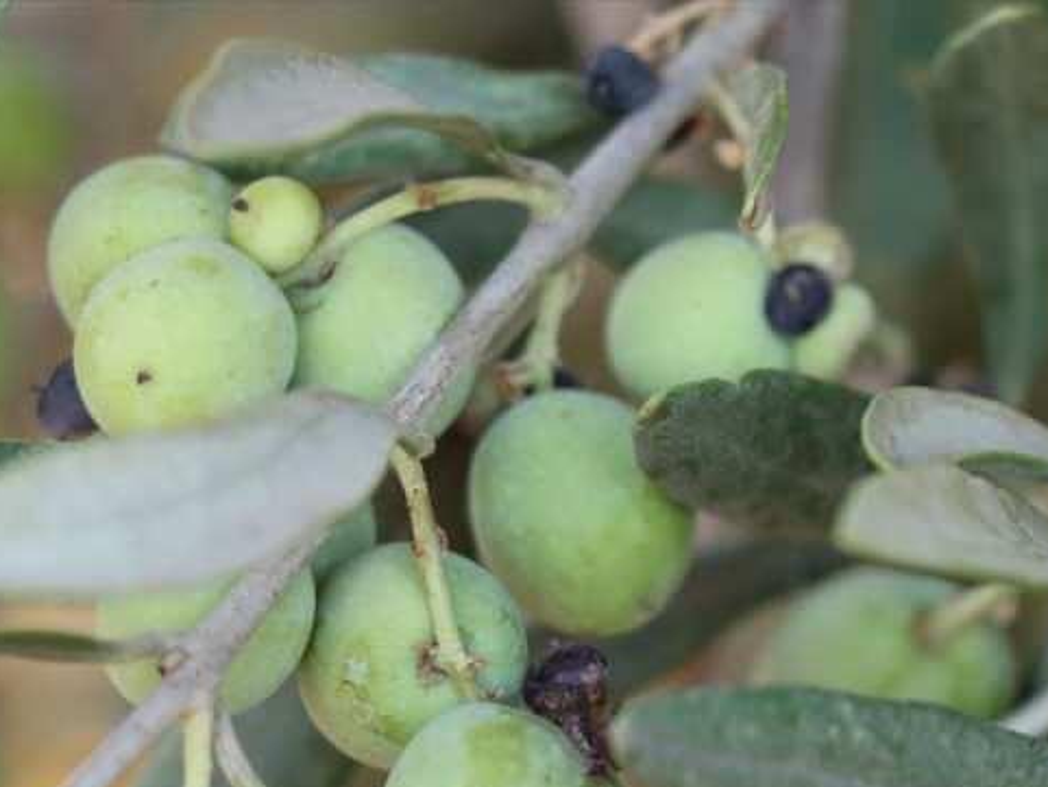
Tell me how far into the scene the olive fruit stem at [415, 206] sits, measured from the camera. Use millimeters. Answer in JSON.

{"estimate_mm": 248}

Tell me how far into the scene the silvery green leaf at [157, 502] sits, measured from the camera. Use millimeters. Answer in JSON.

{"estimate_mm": 207}

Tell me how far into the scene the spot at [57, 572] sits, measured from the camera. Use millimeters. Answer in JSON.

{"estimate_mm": 200}

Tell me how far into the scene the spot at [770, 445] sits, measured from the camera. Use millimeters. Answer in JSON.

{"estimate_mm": 258}

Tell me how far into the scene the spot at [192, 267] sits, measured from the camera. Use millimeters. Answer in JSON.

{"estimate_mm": 232}

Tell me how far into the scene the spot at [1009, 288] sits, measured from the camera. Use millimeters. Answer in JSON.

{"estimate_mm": 330}

